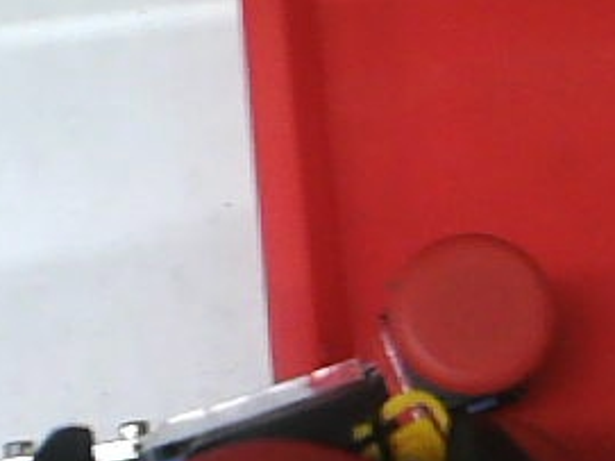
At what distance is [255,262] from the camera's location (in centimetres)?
34.5

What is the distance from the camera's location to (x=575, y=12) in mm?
362

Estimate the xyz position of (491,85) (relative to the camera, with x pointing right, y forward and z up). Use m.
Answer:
(0.058, 0.356, 0.046)

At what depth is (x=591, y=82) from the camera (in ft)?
1.162

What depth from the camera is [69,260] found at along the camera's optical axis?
1.136ft

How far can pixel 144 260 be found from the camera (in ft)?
1.134

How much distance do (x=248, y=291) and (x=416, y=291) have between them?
0.305 ft

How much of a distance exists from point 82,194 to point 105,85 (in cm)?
3.8

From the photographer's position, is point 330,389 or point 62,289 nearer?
point 330,389

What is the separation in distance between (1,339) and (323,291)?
102mm

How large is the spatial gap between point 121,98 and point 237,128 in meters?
0.040

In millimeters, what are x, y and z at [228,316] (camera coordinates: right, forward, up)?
(-24, 340, -26)

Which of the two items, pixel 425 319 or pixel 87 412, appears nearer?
pixel 425 319

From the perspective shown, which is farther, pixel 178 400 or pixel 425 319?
pixel 178 400

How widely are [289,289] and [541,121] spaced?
4.02 inches

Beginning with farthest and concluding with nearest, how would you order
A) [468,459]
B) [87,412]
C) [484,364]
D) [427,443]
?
[87,412] > [484,364] > [427,443] > [468,459]

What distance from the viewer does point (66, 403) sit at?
333 millimetres

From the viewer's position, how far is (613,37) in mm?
358

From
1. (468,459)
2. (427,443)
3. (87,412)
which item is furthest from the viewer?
(87,412)

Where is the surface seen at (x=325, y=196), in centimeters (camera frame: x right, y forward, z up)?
(0.5, 33.7, 1.0)

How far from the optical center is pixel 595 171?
34.5 cm

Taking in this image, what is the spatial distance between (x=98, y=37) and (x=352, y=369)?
0.225m

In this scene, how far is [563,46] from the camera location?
1.176 ft
